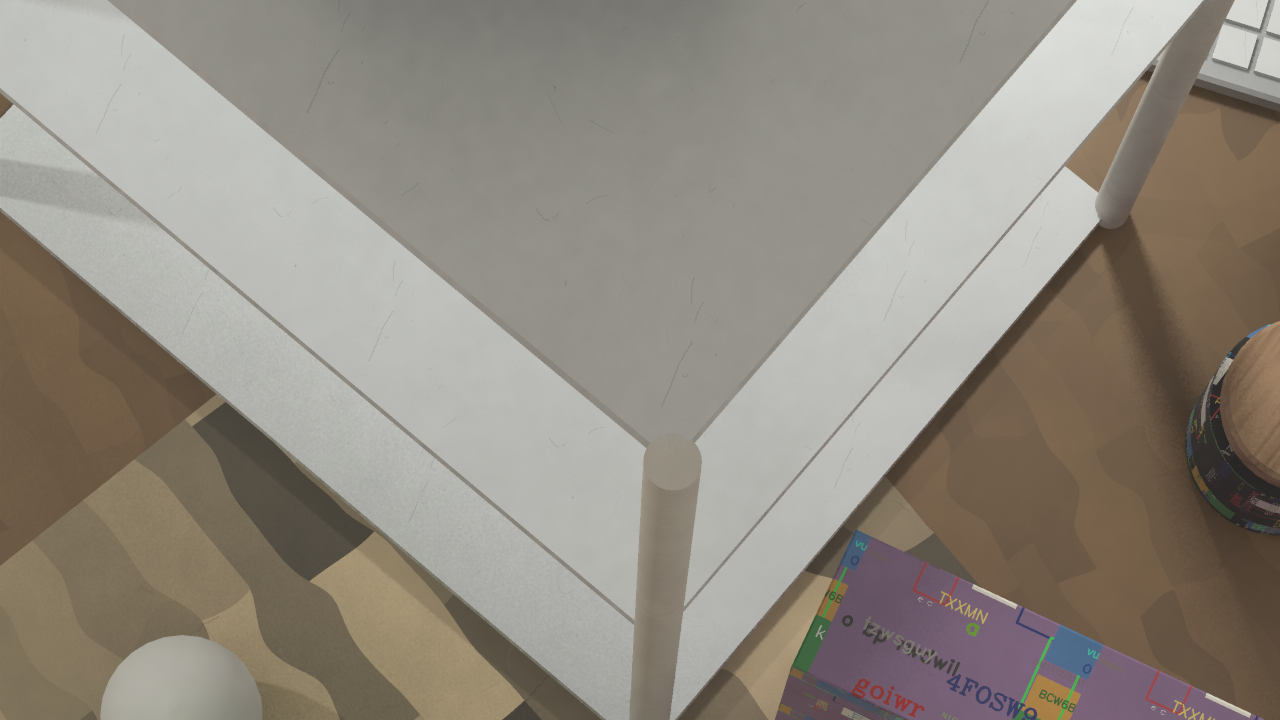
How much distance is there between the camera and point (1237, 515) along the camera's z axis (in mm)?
1691

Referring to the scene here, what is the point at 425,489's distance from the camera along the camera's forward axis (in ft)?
5.581

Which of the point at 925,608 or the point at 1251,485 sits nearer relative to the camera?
the point at 925,608

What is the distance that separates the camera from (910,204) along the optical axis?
1416mm

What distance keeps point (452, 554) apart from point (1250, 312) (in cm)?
36.1

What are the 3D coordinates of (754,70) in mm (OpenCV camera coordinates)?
(32, -80, 1109)

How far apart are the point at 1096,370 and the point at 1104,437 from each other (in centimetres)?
3.0

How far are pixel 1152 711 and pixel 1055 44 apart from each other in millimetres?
240

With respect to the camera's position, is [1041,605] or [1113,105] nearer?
[1113,105]

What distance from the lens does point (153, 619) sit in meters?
1.698

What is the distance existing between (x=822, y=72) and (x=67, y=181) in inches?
27.11

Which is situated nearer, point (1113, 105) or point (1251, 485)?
point (1113, 105)

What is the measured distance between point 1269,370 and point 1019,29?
0.545 metres

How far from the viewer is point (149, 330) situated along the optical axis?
1.715 m

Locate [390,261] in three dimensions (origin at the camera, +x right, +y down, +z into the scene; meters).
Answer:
(-0.088, -0.035, 1.410)

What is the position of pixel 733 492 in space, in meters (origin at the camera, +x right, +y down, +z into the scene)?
(0.033, 0.046, 1.392)

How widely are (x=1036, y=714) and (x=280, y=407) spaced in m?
0.431

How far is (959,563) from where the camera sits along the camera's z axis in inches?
67.20

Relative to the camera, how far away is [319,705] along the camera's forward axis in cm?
169.0

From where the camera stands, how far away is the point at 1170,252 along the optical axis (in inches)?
68.49

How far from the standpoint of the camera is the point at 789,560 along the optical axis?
5.563ft
